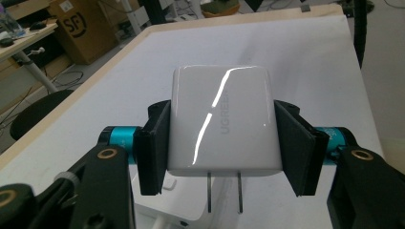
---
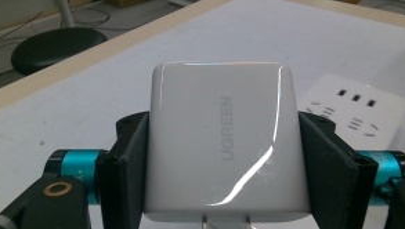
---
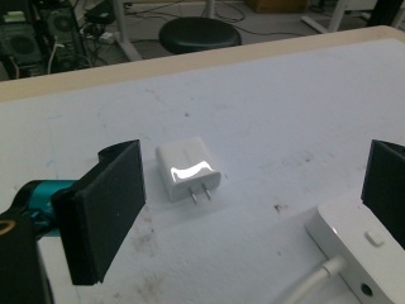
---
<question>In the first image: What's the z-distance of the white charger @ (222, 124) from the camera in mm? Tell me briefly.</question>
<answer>The white charger @ (222, 124) sits about 86 mm away.</answer>
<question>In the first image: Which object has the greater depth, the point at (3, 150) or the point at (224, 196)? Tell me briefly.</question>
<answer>Looks like the point at (3, 150).</answer>
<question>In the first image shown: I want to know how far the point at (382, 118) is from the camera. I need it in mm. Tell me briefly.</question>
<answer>915 mm or so.</answer>
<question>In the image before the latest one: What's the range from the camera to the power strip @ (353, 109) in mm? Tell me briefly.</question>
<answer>Around 282 mm.</answer>
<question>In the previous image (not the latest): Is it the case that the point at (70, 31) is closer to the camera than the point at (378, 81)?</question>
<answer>no</answer>
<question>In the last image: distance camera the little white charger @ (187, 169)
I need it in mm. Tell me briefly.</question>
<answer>242 mm.</answer>
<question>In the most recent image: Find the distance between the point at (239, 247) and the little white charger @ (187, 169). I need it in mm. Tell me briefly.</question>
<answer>roughly 79 mm</answer>
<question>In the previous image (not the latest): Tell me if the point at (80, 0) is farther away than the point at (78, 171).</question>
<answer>yes</answer>
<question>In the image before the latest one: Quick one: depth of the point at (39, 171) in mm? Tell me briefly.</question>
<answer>Approximately 263 mm.</answer>
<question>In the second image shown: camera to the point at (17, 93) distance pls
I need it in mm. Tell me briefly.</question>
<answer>366 mm.</answer>
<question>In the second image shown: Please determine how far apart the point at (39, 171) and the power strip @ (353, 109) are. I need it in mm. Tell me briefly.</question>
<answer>Roughly 293 mm.</answer>
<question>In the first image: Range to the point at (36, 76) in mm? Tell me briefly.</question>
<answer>Its depth is about 1538 mm.</answer>
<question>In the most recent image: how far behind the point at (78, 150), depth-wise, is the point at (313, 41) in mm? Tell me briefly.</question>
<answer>The point at (313, 41) is 232 mm farther back.</answer>
